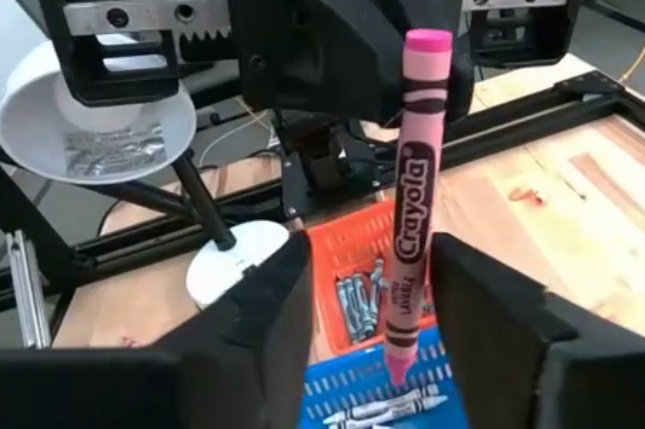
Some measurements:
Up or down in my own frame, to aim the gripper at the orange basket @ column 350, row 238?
down

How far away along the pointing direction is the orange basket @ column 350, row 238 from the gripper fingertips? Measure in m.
0.326m

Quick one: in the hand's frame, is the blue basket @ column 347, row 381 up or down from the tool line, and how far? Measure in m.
down by 0.215m

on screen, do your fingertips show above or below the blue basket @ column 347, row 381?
above

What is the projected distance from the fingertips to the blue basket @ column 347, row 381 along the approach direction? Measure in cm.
17.6cm

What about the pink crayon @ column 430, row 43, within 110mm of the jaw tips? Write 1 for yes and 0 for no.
1

